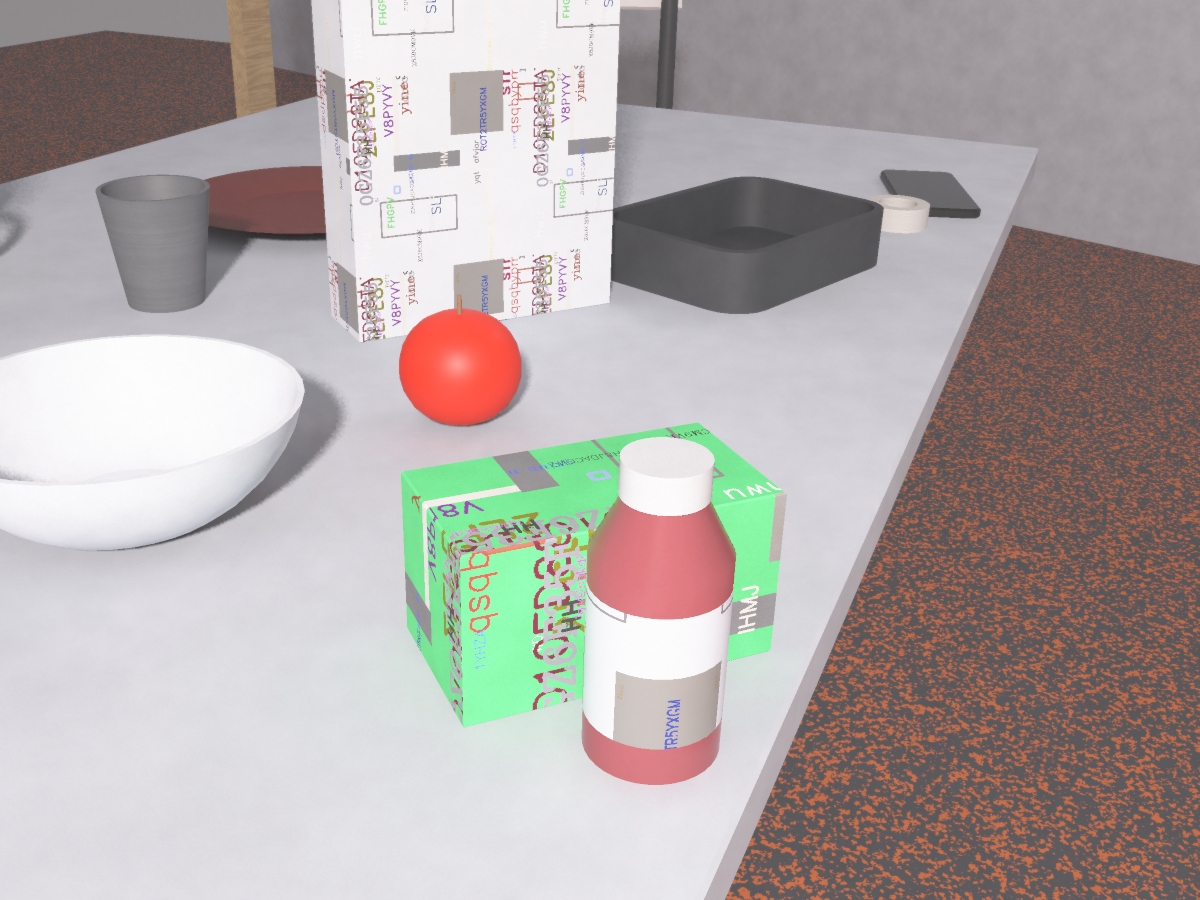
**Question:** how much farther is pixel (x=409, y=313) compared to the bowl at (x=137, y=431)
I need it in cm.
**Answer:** 16.6 centimetres

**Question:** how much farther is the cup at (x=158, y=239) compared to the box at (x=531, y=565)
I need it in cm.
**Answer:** 36.6 centimetres

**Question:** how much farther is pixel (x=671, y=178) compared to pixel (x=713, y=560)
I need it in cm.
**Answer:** 80.1 centimetres

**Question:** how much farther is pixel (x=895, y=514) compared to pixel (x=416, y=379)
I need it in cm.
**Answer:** 133.9 centimetres

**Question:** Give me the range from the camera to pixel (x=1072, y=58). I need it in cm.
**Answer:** 332.3 centimetres

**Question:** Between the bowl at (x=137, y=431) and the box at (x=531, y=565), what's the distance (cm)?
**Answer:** 29.0 centimetres

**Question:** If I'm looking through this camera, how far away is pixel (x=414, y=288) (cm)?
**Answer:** 79.4 centimetres

